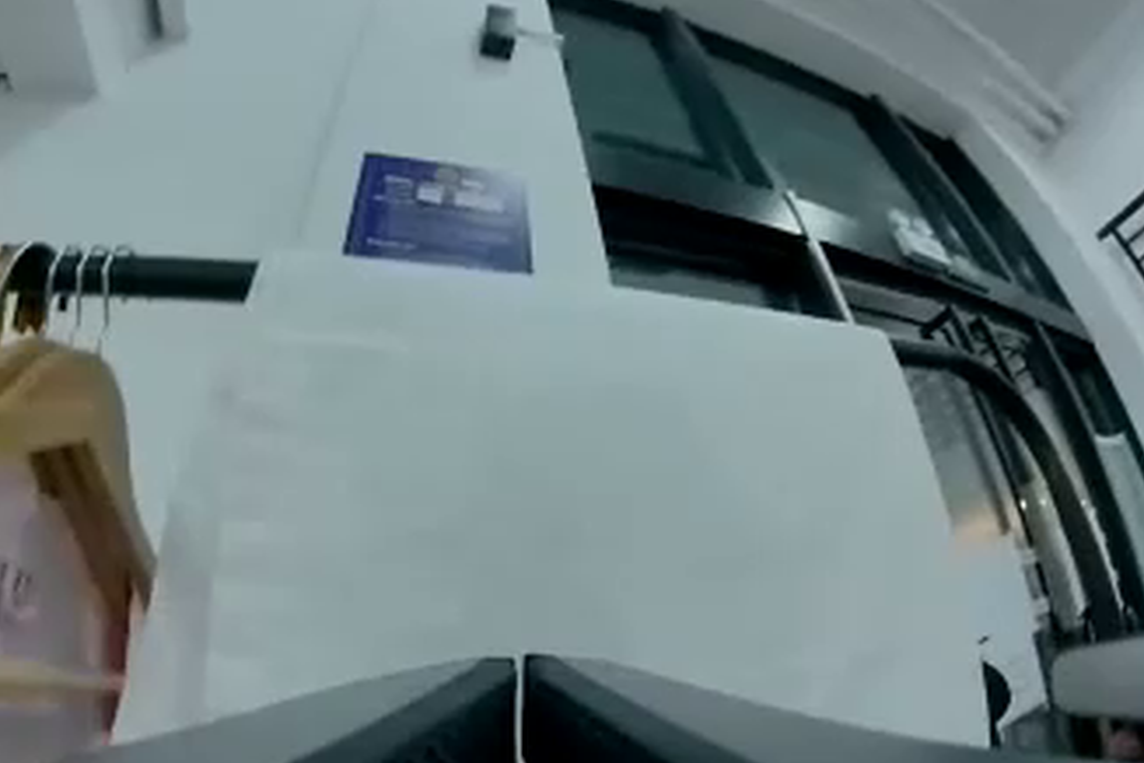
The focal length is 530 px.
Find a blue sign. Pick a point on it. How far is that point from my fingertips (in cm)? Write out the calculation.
Where the fingertips would meet: pixel (550, 644), depth ≈ 11.0 cm
Blue sign: pixel (442, 211), depth ≈ 85.5 cm
Ahead = object depth - fingertip depth = 85.5 - 11.0 = 74.5 cm
Right of the fingertips ≈ -12.7 cm
Down from the fingertips ≈ -36.9 cm
Straight-line distance = √(ahead² + right² + down²) = √(74.5² + (-12.7)² + (-36.9)²) = 84.1 cm
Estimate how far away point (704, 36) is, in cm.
278.1
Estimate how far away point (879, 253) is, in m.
1.755
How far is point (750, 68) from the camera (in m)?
2.924
